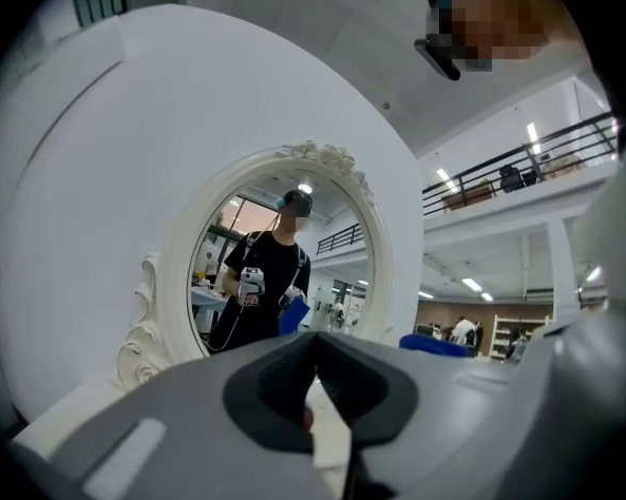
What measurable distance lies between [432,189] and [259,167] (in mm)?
3643

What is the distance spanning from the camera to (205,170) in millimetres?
287

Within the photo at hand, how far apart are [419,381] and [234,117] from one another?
1.849 feet

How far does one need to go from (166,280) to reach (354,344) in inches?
12.71

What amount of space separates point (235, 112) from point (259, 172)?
0.744ft

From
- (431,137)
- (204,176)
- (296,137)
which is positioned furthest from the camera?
(431,137)

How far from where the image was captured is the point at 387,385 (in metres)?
0.05

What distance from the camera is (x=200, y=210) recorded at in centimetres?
26.3

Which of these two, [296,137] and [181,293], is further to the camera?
[296,137]

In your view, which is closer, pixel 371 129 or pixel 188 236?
pixel 188 236

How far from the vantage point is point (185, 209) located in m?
0.26

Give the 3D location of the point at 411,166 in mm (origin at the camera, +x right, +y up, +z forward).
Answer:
(498, 429, 685)

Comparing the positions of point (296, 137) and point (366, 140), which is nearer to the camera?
point (296, 137)

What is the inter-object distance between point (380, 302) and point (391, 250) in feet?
0.50

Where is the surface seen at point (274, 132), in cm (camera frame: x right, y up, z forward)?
(-10.3, 32.3, 37.4)

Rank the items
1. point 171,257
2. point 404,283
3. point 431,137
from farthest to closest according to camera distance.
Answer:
point 431,137, point 404,283, point 171,257

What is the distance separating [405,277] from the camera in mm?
509

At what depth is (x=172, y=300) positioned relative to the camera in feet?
0.76

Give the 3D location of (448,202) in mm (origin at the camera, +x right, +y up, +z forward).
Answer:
(2501, 903, 2383)

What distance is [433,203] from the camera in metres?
2.59

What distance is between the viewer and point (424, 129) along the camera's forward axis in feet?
8.86

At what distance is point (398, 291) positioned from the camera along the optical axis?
18.73 inches

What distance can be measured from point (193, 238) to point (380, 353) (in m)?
0.34
